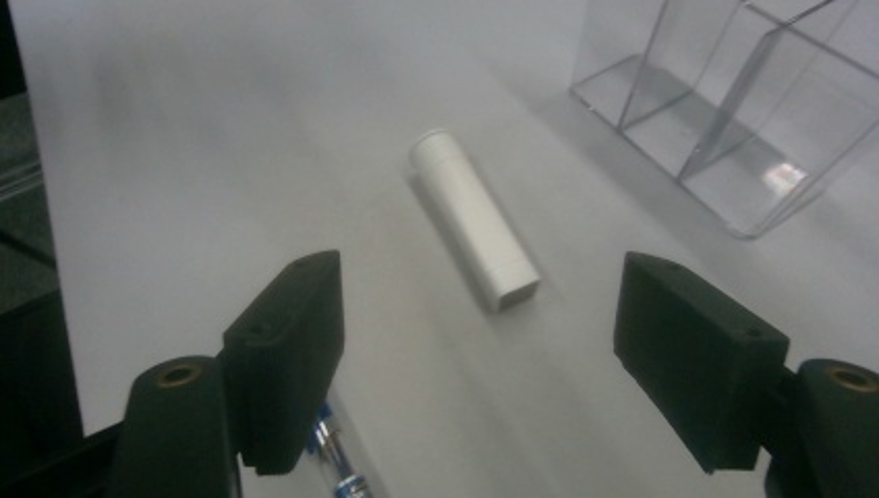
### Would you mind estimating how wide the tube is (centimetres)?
Around 2.1 cm, I'd say.

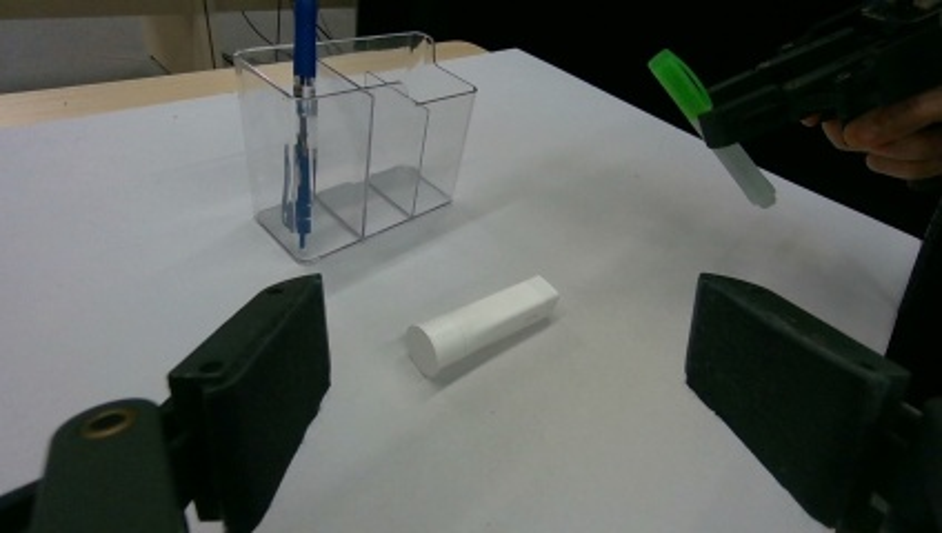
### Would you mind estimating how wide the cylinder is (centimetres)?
Around 2.4 cm, I'd say.

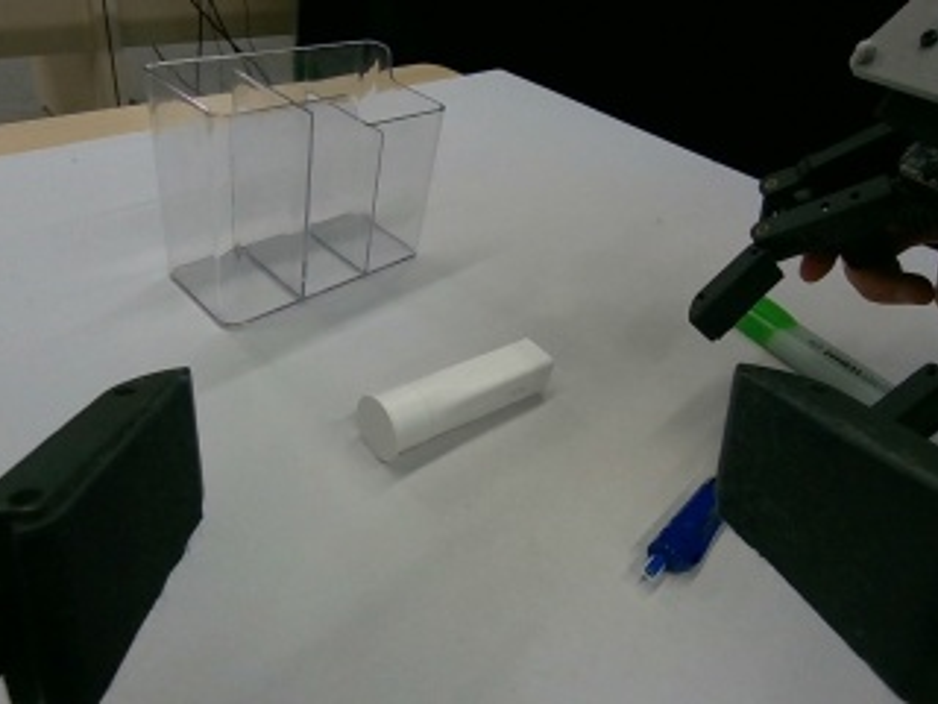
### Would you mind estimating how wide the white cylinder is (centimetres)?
Around 2.4 cm, I'd say.

